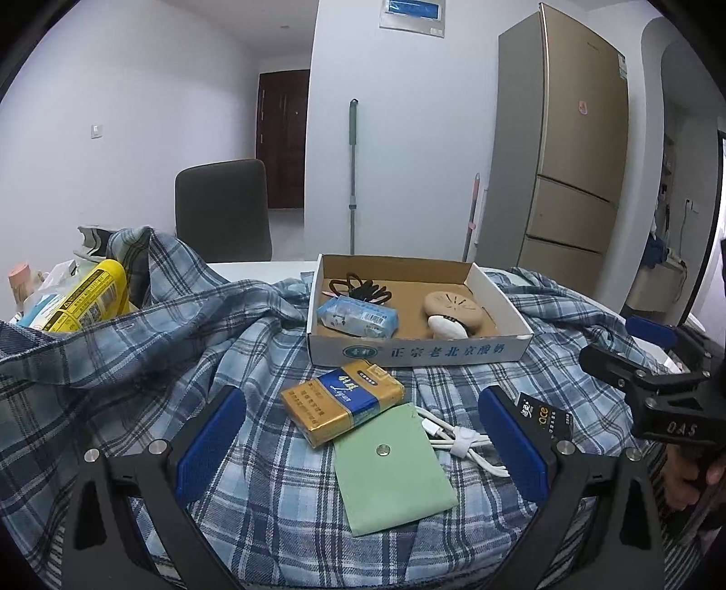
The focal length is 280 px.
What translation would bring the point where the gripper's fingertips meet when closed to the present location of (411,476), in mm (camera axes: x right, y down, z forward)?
(33, 79, 29)

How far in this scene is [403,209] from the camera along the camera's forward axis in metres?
1.38

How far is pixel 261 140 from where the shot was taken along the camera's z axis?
3.33 m

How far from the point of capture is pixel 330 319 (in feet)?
1.01

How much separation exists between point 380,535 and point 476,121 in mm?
1569

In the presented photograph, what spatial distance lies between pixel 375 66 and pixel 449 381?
56.58 inches

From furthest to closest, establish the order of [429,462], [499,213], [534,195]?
[499,213], [534,195], [429,462]

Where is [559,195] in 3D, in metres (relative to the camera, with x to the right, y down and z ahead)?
(0.776, -0.435, 0.833)

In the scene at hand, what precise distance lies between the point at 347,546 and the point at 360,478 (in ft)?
0.17

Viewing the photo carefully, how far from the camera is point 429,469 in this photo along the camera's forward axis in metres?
0.16

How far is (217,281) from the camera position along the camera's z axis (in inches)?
11.58

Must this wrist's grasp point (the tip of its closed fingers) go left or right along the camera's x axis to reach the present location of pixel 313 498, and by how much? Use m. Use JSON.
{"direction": "left", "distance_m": 0.033}

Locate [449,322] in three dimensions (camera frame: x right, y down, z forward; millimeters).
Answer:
(93, 17, 288)

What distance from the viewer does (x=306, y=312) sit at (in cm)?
33.4

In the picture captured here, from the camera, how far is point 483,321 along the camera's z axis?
353 mm

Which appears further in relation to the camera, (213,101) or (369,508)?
(213,101)

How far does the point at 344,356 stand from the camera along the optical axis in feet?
0.84

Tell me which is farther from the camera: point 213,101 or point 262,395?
point 213,101

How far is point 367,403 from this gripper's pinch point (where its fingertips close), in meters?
0.08

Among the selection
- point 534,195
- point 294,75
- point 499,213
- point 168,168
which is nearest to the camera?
point 534,195

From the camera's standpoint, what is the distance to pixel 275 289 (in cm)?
33.9

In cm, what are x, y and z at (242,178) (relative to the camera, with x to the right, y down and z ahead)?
(-43.0, -45.9, 86.2)

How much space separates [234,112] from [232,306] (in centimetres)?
352.4

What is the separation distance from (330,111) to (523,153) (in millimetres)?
911

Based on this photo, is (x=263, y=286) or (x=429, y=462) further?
(x=263, y=286)

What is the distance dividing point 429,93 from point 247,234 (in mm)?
1098

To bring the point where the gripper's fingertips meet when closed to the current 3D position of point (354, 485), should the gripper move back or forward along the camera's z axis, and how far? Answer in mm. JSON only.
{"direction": "forward", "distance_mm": 27}
